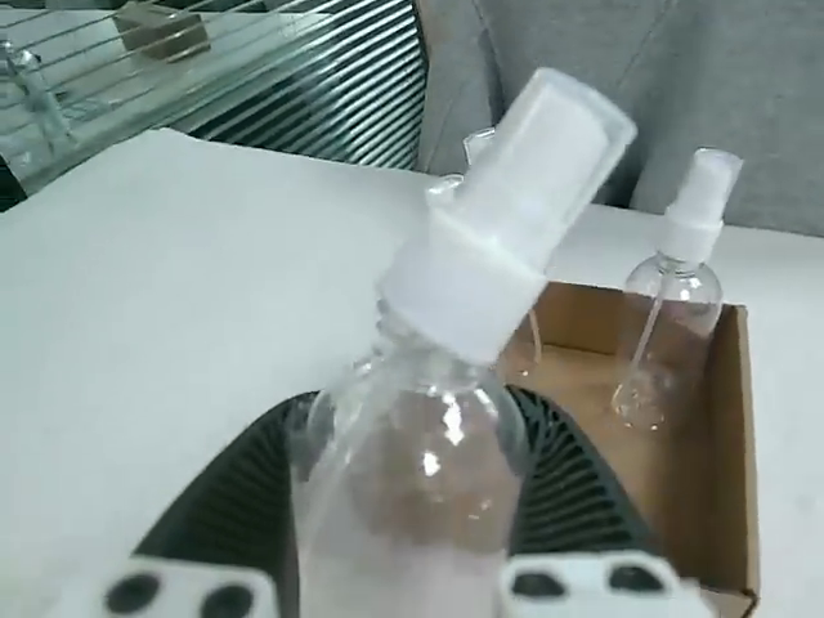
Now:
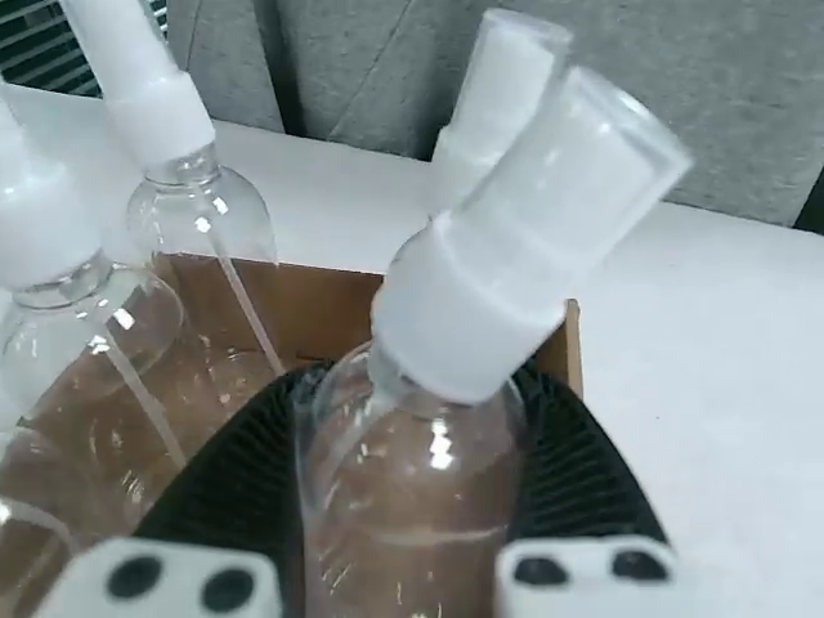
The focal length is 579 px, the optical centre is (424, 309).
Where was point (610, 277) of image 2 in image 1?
[789, 280]
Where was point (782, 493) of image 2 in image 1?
out of view
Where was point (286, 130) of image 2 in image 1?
hidden
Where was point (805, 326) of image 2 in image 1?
out of view
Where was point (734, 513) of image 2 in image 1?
out of view
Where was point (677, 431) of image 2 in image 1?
out of view
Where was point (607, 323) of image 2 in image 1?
[784, 319]
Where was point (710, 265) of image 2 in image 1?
out of view
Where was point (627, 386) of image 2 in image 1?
[800, 369]
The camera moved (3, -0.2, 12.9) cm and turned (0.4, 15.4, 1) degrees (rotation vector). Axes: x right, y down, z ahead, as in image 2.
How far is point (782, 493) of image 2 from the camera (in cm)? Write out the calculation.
Same point in image 1: out of view, so can't triangulate
Depth ≈ 25.9 cm
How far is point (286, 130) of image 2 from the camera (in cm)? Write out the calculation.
Same point in image 1: hidden, so can't triangulate
Depth ≈ 49.0 cm
